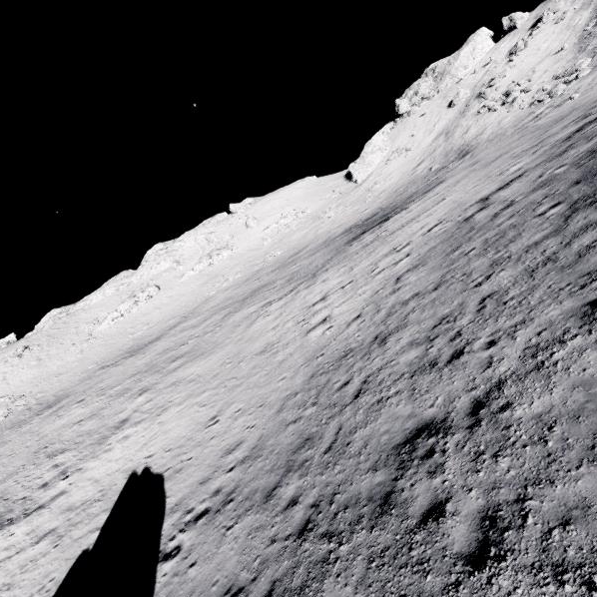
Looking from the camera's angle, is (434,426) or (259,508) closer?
(434,426)

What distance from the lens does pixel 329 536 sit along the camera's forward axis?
7.00 metres

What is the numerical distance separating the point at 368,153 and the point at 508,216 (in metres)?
60.6

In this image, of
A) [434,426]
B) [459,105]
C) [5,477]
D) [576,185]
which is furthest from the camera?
[459,105]

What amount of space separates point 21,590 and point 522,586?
17789 mm

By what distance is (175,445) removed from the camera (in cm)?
1629

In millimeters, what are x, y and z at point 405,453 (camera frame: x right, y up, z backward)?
(2456, -3569, -7406)

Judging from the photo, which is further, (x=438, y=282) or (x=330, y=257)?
(x=330, y=257)

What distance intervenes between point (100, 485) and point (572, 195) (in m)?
24.6

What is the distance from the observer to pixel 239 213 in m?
76.8

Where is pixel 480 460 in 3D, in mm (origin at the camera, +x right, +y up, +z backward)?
(3425, -3057, -6092)

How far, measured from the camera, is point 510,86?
43.5 meters

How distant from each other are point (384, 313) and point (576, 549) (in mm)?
10024

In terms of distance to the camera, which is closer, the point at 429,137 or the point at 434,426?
the point at 434,426

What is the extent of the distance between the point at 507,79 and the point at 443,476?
5799 cm

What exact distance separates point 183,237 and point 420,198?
63.8 meters

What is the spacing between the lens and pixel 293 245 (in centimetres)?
5322

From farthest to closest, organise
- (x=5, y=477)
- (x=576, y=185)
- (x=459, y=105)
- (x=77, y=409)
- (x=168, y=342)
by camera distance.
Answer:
1. (x=459, y=105)
2. (x=168, y=342)
3. (x=77, y=409)
4. (x=5, y=477)
5. (x=576, y=185)

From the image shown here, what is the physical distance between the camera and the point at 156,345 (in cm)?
3637

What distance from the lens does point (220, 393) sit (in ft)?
60.1

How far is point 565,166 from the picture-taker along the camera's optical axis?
13.7 meters

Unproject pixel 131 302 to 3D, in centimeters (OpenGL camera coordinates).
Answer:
(-2932, -77, -5544)

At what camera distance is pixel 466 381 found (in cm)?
785
